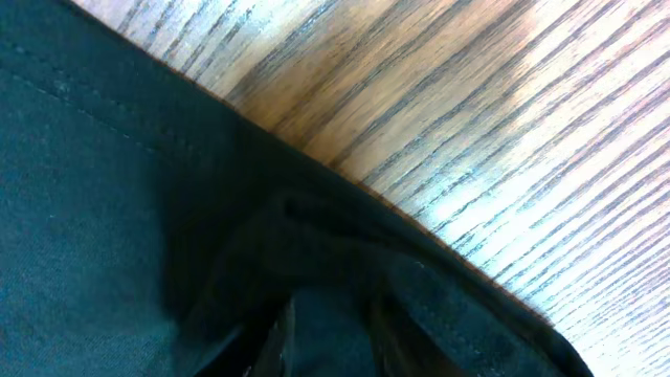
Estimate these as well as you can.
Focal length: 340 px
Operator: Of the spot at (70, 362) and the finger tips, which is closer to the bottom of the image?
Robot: the spot at (70, 362)
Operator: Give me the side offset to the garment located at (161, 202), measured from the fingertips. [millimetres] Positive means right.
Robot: -41
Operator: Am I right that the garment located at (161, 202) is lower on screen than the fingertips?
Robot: no
